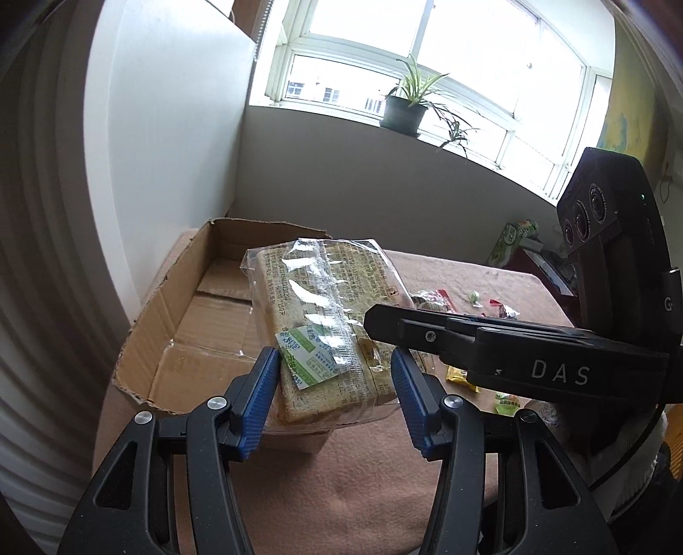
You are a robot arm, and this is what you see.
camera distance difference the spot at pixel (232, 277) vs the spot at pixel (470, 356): 0.25 m.
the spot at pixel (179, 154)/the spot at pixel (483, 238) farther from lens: The spot at pixel (483, 238).
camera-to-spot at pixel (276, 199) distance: 0.83 m.
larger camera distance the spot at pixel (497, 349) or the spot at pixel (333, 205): The spot at pixel (333, 205).
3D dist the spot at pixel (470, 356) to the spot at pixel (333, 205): 0.85 m.
